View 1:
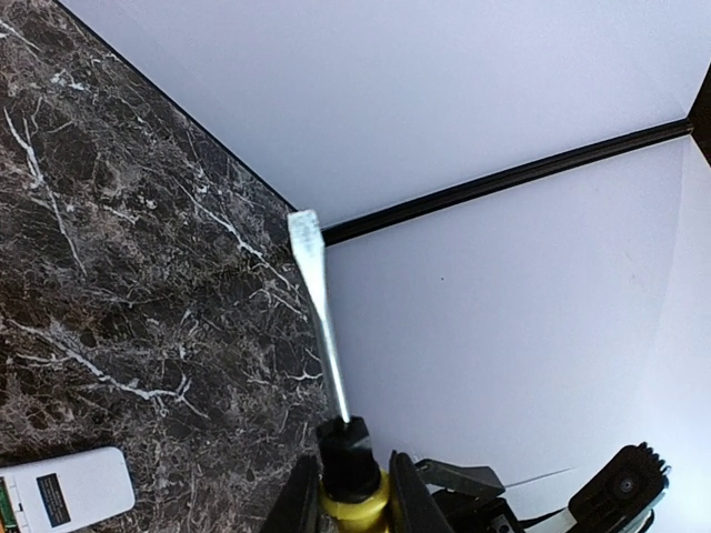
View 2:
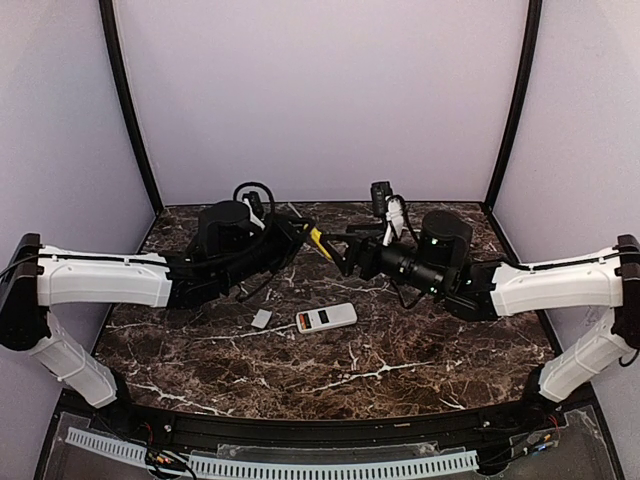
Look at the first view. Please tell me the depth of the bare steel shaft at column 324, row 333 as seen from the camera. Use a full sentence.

Looking through the camera, the bare steel shaft at column 324, row 333 is about 3.3 in away.

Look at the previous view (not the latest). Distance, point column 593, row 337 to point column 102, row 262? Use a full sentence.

A straight line from point column 593, row 337 to point column 102, row 262 would be 30.0 in long.

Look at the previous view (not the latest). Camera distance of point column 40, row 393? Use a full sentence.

Point column 40, row 393 appears at a camera distance of 8.2 in.

